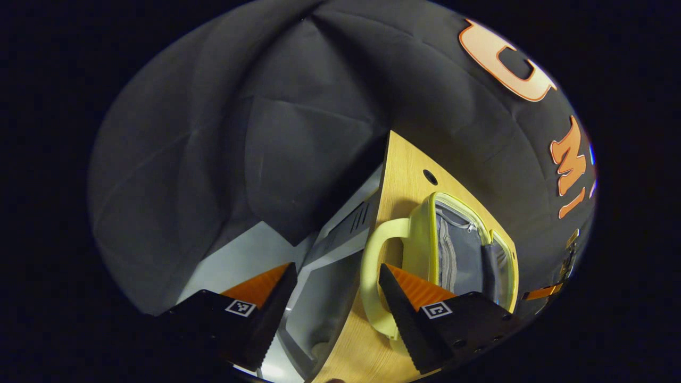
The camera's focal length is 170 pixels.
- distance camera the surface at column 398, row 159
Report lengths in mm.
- about 391mm
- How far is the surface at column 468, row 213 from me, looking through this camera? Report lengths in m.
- about 0.266m
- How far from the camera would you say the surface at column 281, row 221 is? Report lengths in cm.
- about 79.3cm
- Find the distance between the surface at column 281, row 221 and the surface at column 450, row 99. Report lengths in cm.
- about 87.3cm
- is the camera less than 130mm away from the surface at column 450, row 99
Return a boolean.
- false
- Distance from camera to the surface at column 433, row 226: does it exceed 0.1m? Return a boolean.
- true
